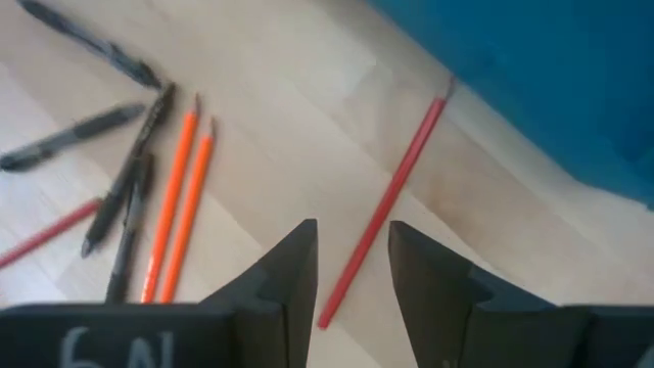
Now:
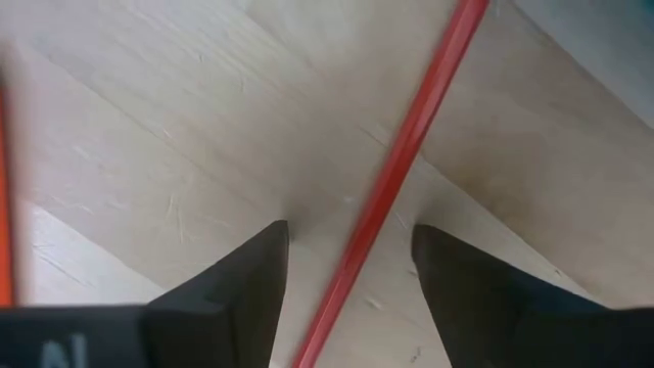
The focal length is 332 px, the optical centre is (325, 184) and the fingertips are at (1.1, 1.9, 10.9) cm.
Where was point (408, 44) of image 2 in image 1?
[402, 136]
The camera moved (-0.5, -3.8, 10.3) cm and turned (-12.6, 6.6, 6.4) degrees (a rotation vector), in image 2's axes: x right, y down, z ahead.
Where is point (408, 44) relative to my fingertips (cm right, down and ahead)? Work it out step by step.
Match in image 1: (402, 136)
Lens distortion: small
Without the rotation = (402, 136) rotated by (12.6, -6.6, -6.4) degrees = (356, 53)
Parallax in x = 356 − 408 = -52 px
Pixels from centre = 356 − 325 = 31 px
Depth = (focal length × move right − pixels from centre × move ahead) ÷ parallax = (332 × (-0.5) − 31 × 10.3) ÷ (-52) = (-166 − 319.3) ÷ (-52) = -485.3 ÷ (-52) = 9.3 cm
Right of the camera = (x − centre x) × depth ÷ focal length = (408 − 325) × 9.3 ÷ 332 = 2.3 cm
Down from the camera = (y − centre y) × depth ÷ focal length = (44 − 184) × 9.3 ÷ 332 = -3.9 cm
Offset = (right, down, depth) − fingertips = (2.3, -3.9, 9.3) − (1.1, 1.9, 10.9) = (1.2, -5.8, -1.6) cm
Between the fingers? no
